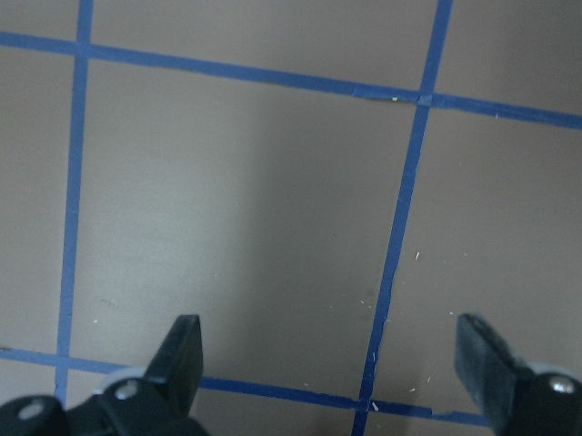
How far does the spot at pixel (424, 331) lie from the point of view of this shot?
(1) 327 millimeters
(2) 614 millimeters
(1) 327 millimeters
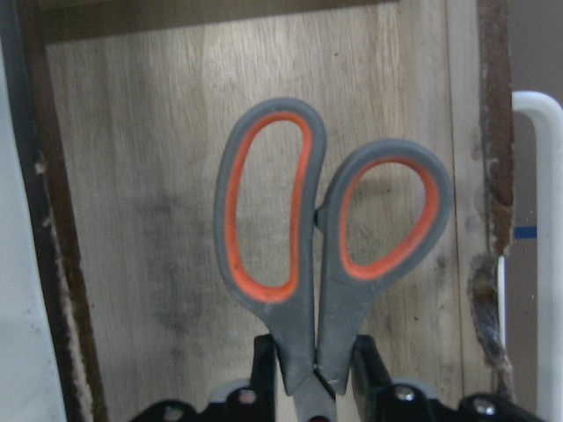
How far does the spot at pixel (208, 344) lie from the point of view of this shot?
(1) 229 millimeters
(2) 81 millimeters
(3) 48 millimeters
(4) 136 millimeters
(1) 229 millimeters
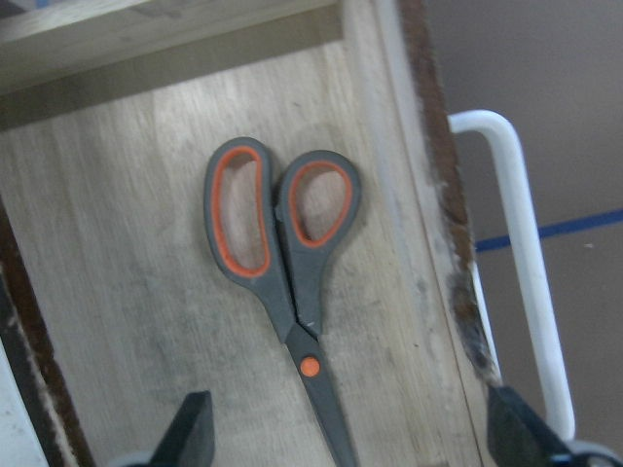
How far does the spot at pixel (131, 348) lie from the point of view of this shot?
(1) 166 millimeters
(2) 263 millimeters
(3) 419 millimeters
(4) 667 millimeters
(2) 263 millimeters
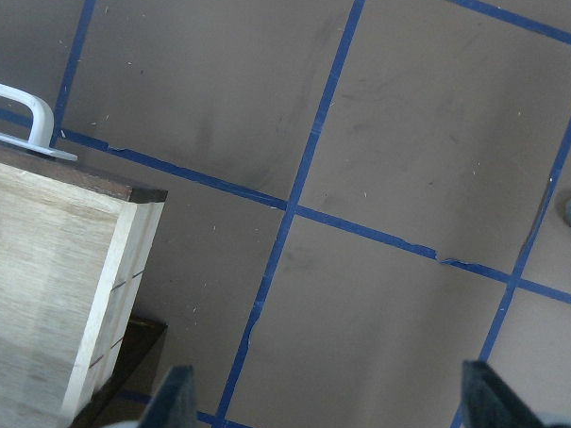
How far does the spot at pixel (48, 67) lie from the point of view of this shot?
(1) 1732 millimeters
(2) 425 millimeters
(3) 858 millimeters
(2) 425 millimeters
